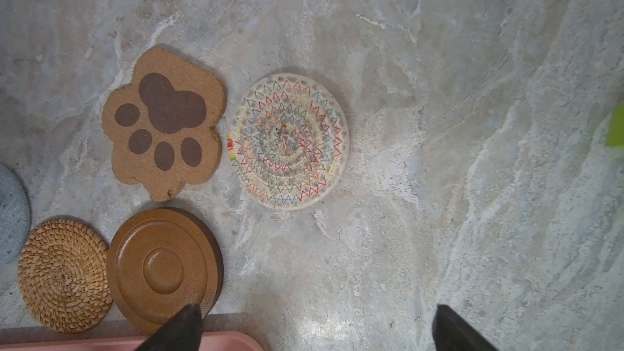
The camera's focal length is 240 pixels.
Input: alignment move for the paw coaster @ (162, 113)?
Output: Roughly 141 millimeters to the left and 34 millimeters up.
Input: Estimate how much forward motion is left before the fingertips come level with the paw coaster @ (162, 113).
Output: Estimated 163 millimeters.
Input: Sideways, where's the wooden disc @ (164, 256) compared to the fingertips?
Output: Looks like 142 millimeters to the left.
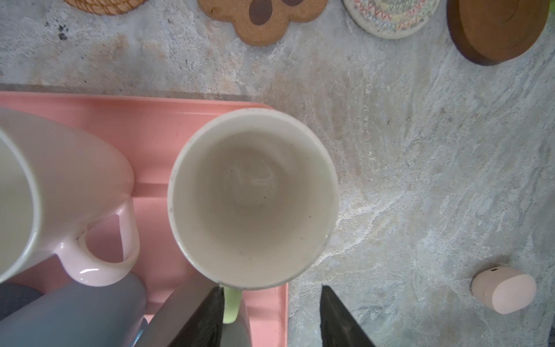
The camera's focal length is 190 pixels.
Input: alignment move for the handle @ (97, 272)?
Output: Roughly 94 millimeters to the left and 0 millimeters up.
Input: Estimate how much forward motion is left before the fingertips come level with the handle @ (97, 272).
Output: Estimated 11 millimeters.
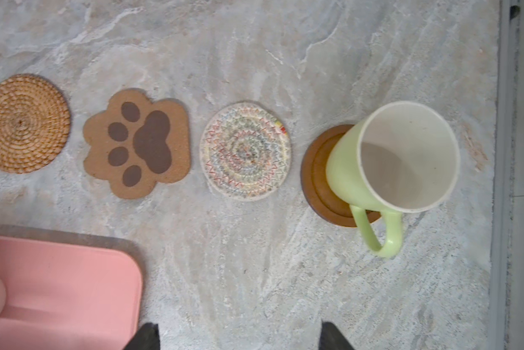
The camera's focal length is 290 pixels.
Input: Estimate how much forward motion is left before the fingertips come level with the handle @ (392, 216).
Output: Estimated 133 millimeters.
